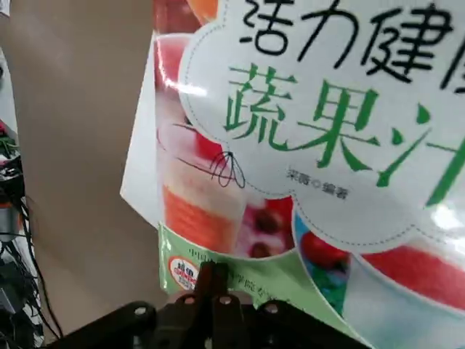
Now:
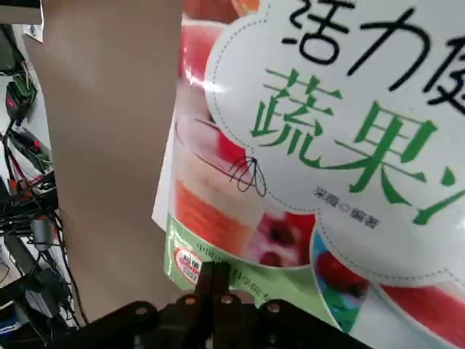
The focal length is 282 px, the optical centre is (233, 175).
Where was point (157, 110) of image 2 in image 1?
[128, 90]
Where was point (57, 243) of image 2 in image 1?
[23, 234]
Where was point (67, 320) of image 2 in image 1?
[32, 316]
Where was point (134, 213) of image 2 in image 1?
[104, 198]
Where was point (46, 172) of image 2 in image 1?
[11, 157]
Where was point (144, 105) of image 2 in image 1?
[116, 85]
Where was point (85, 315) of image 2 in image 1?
[52, 311]
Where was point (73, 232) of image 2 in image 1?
[41, 222]
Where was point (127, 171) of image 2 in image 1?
[97, 155]
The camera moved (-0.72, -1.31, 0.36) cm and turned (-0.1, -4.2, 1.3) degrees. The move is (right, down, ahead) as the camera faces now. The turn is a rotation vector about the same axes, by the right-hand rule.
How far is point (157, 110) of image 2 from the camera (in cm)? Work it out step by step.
Same point in image 1: (128, 90)
Lens distortion: small
Without the rotation = (128, 90) rotated by (0.1, 4.2, -1.3) degrees = (149, 94)
Parallax in y = 94 - 110 = -16 px
Pixels from centre = 94 - 175 = -81 px
Depth = (focal length * move down - pixels from centre * move ahead) / parallax = (282 * (-1.31) - (-81) * 0.36) / (-16) = (-369.42 - (-29.16)) / (-16) = -340.26 / (-16) = 21.3 cm
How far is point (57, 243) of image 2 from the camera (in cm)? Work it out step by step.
Same point in image 1: (23, 234)
Lens distortion: small
Without the rotation = (23, 234) rotated by (0.1, 4.2, -1.3) degrees = (55, 235)
Parallax in y = 235 - 243 = -8 px, too small to triangulate
Depth ~ 49.5 cm
